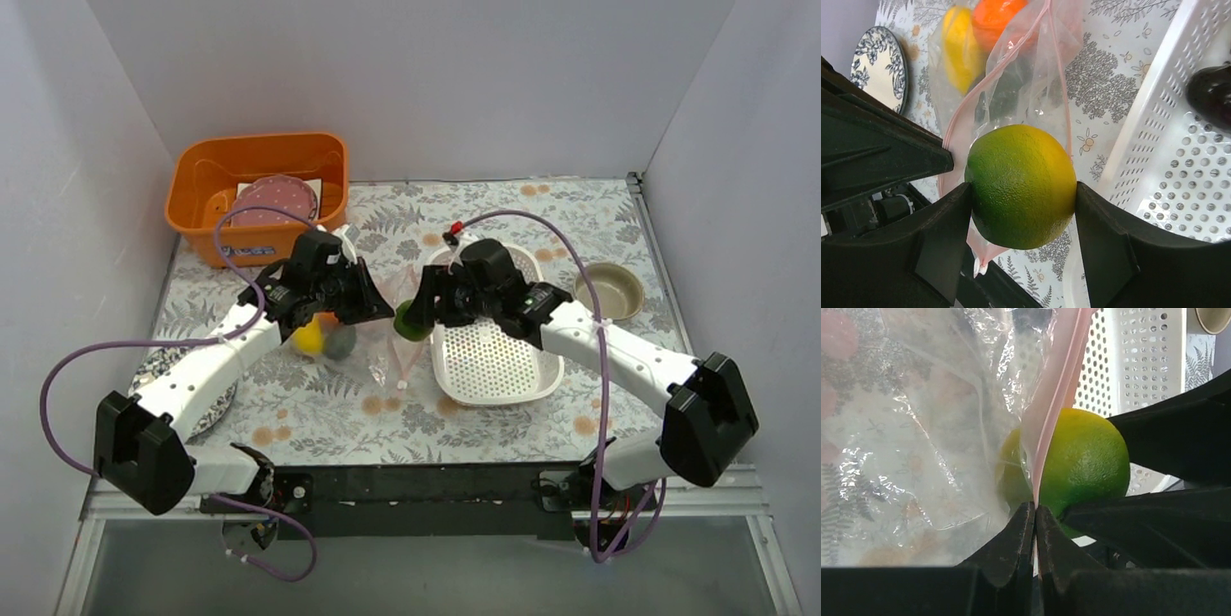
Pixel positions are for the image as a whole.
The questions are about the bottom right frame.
Q1. I want to know how far the zipper at pixel <1057, 393> is from the camera. Round it.
A1. Close to 15 centimetres.

Q2. please estimate depth for the bag at pixel <901, 435>
Round it.
A2. Roughly 29 centimetres.

Q3. The zipper at pixel <1057, 393> is how far from the bag at pixel <901, 435>? Round it.
A3. Just about 18 centimetres.

Q4. Estimate how far from the lens point <1159, 326> is. Round it.
A4. About 37 centimetres from the camera.

Q5. Looking at this photo, would you say point <1203, 503> is nearer to the camera than point <1055, 486>?
A5. Yep

Q6. Could you estimate how far point <927, 398> is from the camera? Round it.
A6. Approximately 29 centimetres.

Q7. Where along the depth axis is point <1098, 467>, counting from the camera? Round it.
A7. About 16 centimetres.

Q8. When you look at this picture and think about how far things are from the camera, which would you say is nearer, point <1205, 457> or point <893, 352>?
A8. Point <1205, 457>, I think.

